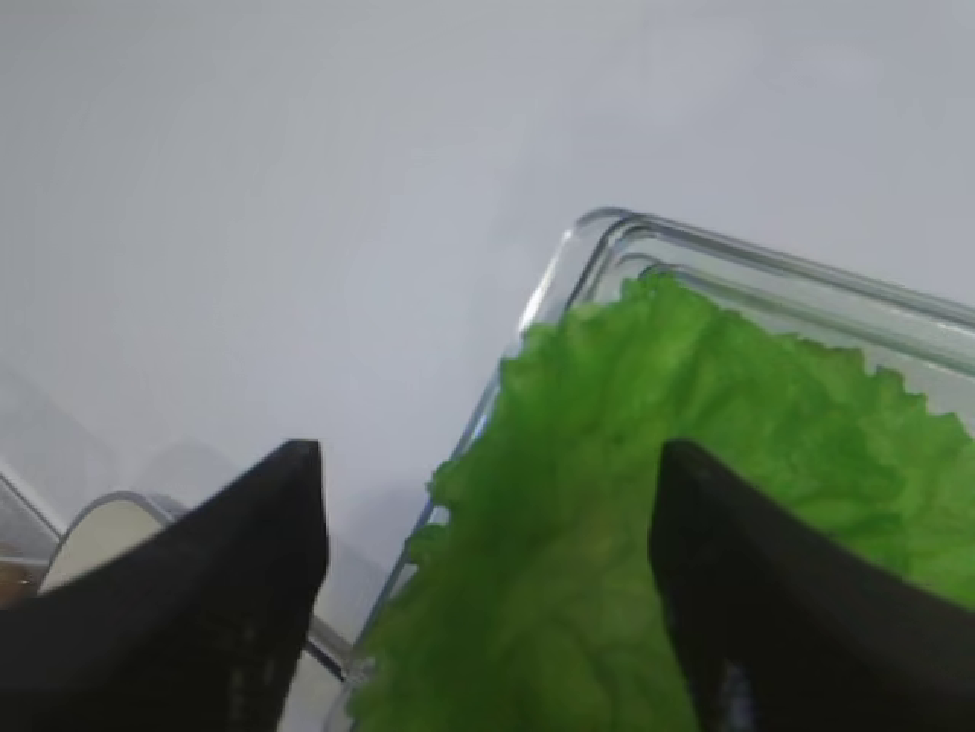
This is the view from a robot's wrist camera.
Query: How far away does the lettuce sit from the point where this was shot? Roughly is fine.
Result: about 0.14 m
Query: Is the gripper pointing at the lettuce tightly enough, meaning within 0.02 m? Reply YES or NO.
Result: NO
